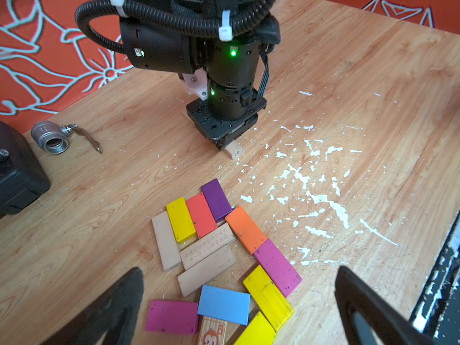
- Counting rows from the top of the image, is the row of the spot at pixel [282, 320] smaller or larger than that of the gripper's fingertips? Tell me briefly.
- The row number is larger for the spot at pixel [282, 320].
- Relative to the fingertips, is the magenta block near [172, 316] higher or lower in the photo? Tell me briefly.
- The magenta block near [172, 316] is lower in the photo.
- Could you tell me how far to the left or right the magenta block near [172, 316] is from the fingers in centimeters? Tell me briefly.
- I'd say 7.8 cm left.
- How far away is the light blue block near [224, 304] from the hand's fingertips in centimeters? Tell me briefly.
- My estimate: 17.0 cm.
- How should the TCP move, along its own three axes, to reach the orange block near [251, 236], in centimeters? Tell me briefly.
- It's 1.8 cm right, 11.1 cm down and 13.4 cm forward.
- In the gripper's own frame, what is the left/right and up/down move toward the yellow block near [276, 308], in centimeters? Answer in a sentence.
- It's 4.3 cm right and 14.8 cm down in the gripper's frame.
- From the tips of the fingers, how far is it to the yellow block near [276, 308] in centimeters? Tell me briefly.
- Distance is 16.8 cm.
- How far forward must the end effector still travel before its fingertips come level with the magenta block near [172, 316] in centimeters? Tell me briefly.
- About 6.7 cm along the axis.
